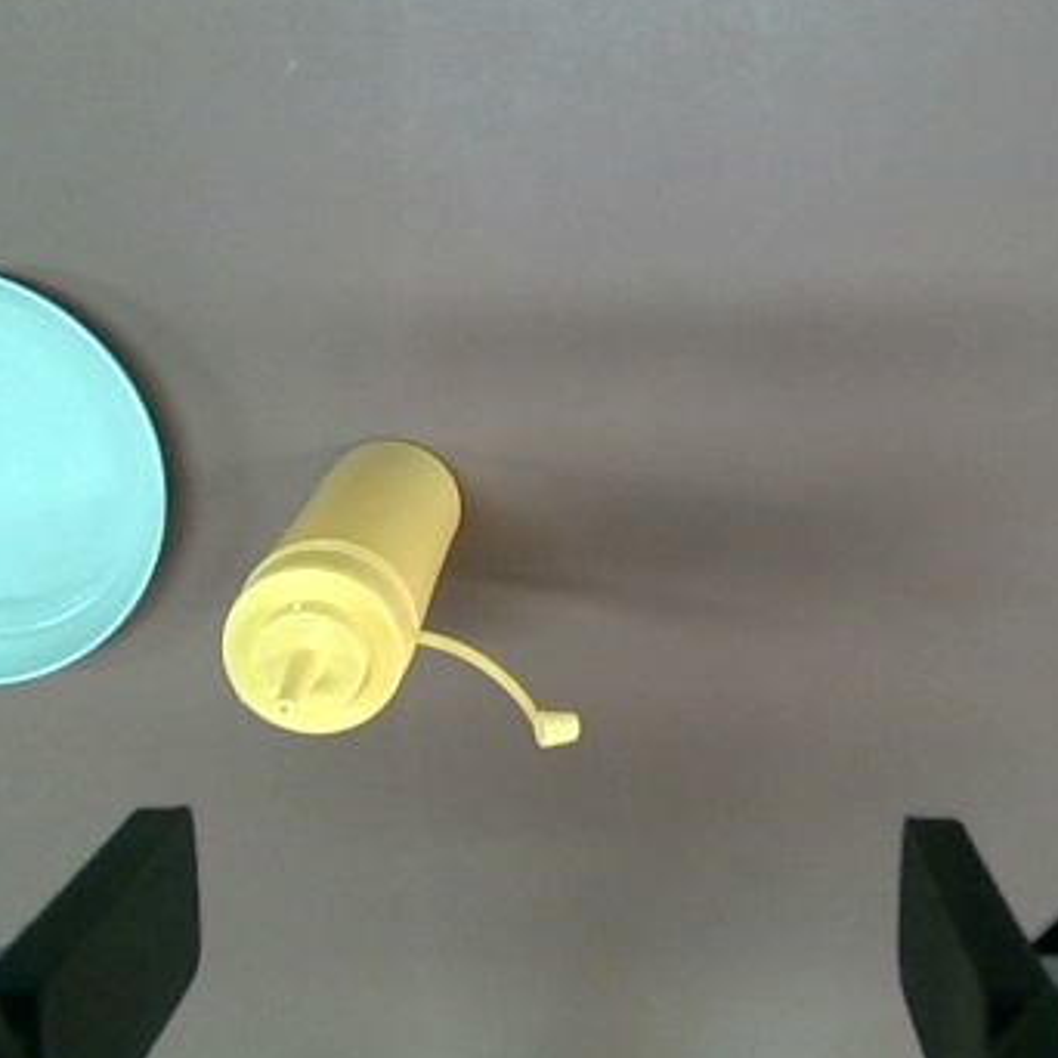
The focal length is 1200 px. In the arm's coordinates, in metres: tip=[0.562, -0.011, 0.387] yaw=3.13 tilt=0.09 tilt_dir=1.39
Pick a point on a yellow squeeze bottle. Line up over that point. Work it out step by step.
Yellow squeeze bottle: pixel (326, 626)
Spot straight below the gripper: (618, 365)
Error right in the picture ≈ -0.094 m
Error up in the picture ≈ -0.058 m
Picture right, in the arm's axes = (cos(yaw), sin(yaw)) = (cos(3.13), sin(3.13)) = (-1.000, 0.012)
Picture up, in the arm's axes = (-sin(yaw), cos(yaw)) = (-0.012, -1.000)
Move = error right * picture right + error up * picture up = -0.094 * (-1.000, 0.012) + (-0.058) * (-0.012, -1.000) = (0.095, 0.057) m
Goal = tip + move = (0.562, -0.011) + (0.095, 0.057) = (0.657, 0.046) m
Length of the move = sqrt(0.095^2 + 0.057^2) = 0.111 m
Already lined up (within 0.02 m)? 0.111 >= 0.02, so no
